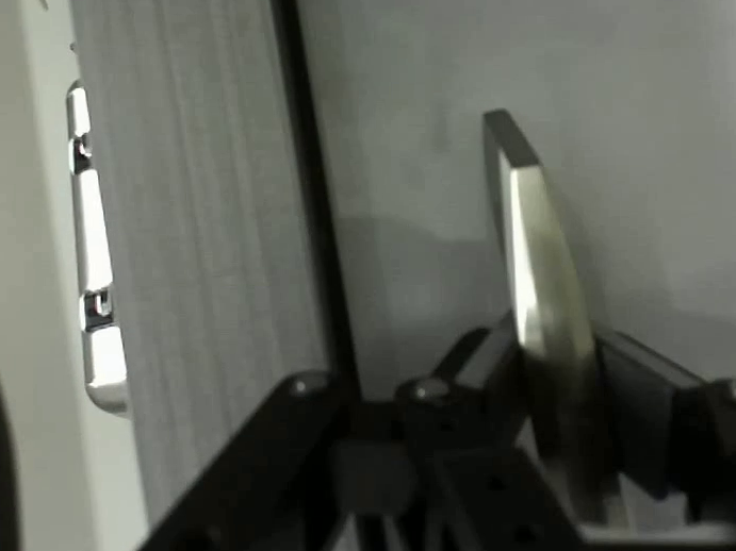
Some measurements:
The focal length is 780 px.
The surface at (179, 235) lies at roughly 14.5 cm from the camera.
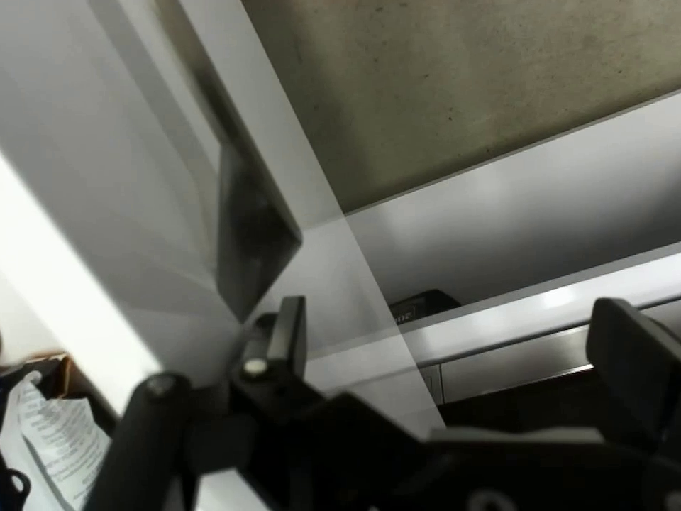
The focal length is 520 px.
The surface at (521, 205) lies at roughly 84.9 cm from the camera.
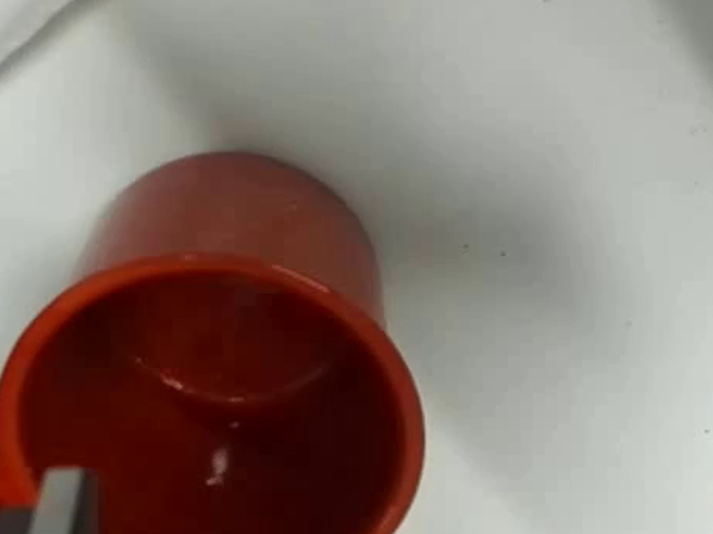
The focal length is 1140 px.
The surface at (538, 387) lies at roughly 33.0 cm from the camera.
